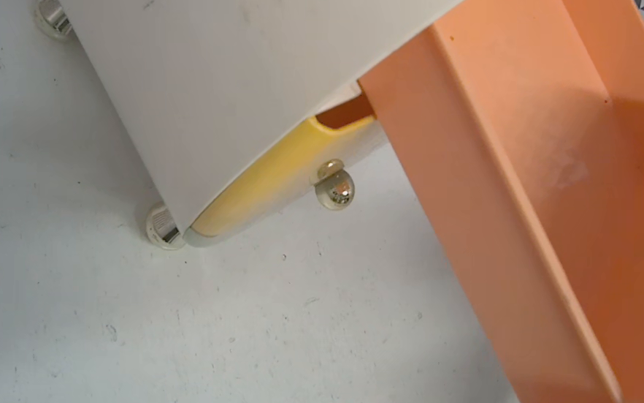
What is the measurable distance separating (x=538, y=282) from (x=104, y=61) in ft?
0.512

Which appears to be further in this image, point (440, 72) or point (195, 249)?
point (195, 249)

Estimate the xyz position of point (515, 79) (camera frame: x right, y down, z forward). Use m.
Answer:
(0.085, -0.051, 0.220)

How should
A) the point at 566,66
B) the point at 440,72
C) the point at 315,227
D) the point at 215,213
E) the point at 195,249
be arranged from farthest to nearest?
the point at 315,227
the point at 195,249
the point at 566,66
the point at 215,213
the point at 440,72

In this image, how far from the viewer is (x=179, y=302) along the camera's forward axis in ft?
0.893

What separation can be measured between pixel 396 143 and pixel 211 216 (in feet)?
0.232

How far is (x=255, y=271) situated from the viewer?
0.312m

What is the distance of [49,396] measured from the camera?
22.1 centimetres

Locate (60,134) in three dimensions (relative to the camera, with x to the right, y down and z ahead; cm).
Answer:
(-14.1, -3.4, 25.2)

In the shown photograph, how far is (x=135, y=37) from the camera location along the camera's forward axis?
0.495 ft

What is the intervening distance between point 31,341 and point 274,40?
186 millimetres

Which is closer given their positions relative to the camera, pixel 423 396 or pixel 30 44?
pixel 30 44

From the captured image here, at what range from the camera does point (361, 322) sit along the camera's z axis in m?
0.359

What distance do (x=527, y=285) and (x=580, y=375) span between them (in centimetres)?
2.3

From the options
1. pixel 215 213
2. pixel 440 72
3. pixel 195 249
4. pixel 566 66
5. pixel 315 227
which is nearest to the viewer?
pixel 440 72

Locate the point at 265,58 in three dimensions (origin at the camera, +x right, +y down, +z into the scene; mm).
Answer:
(-15, -35, 124)

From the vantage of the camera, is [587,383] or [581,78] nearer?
[587,383]

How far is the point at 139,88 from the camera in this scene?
0.529 feet

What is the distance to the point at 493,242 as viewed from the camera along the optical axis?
0.131m

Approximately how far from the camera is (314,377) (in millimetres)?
320

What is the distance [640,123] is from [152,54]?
242 millimetres

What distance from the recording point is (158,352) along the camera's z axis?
0.258m

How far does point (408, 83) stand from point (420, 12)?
0.021m
